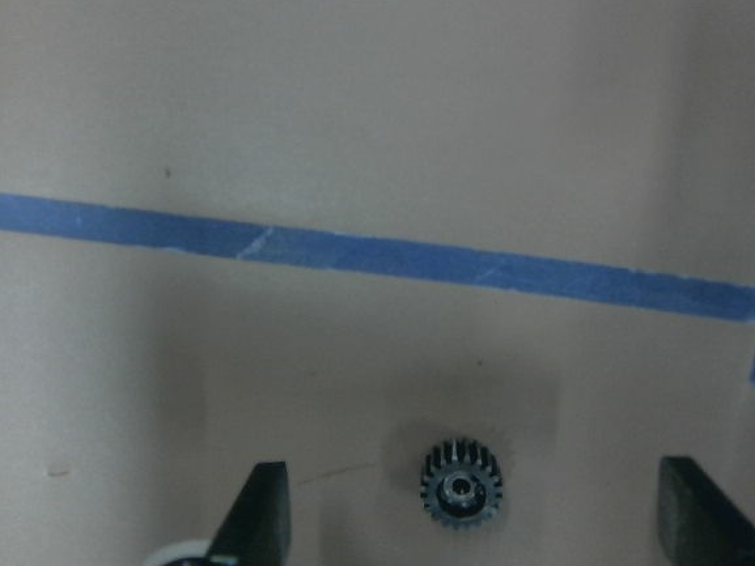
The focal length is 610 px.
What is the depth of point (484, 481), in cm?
16.1
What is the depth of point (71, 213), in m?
0.161
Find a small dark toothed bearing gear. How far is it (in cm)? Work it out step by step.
Location: (461, 473)
Edge pixels: (461, 439), (461, 527)
Size in the image = 527 - 439 = 88 px
Real size: about 2.3 cm
Depth = focal length * real size / size in the image = 610 * 2.3 / 88 = 15.9 cm
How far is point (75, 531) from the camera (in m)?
0.176
